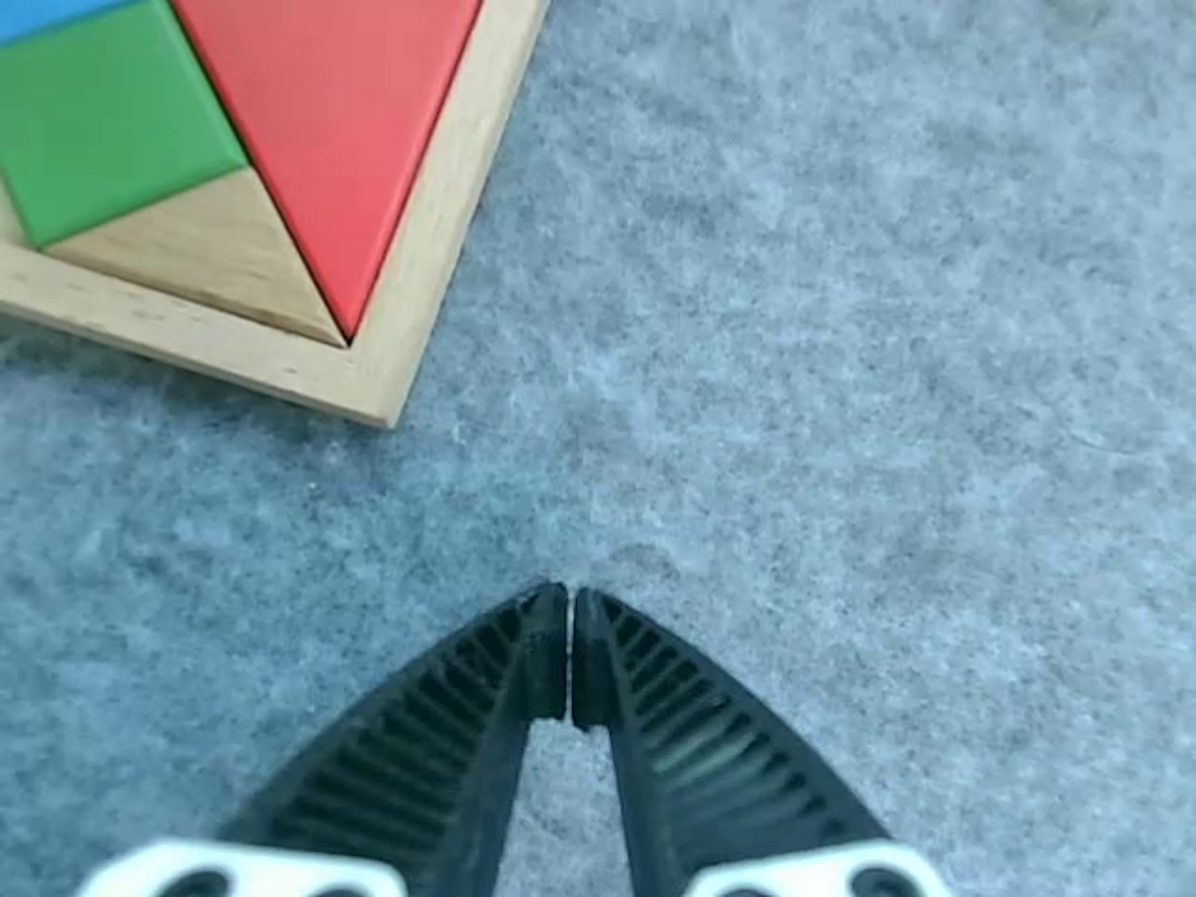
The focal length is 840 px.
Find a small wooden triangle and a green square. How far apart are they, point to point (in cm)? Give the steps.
Small wooden triangle: pixel (213, 243), depth: about 13.4 cm
Green square: pixel (114, 126), depth: about 13.4 cm
Difference across the image: about 2.5 cm
Depth difference = 13.4 - 13.4 = 0.0 cm
Distance = sqrt(difference across the image^2 + depth difference^2) = sqrt(2.5^2 + 0.0^2) = 2.5 cm
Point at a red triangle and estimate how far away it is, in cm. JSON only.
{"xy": [329, 85], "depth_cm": 14.1}
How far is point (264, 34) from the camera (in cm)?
14.1
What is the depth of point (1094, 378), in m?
0.16
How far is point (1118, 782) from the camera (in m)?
0.15
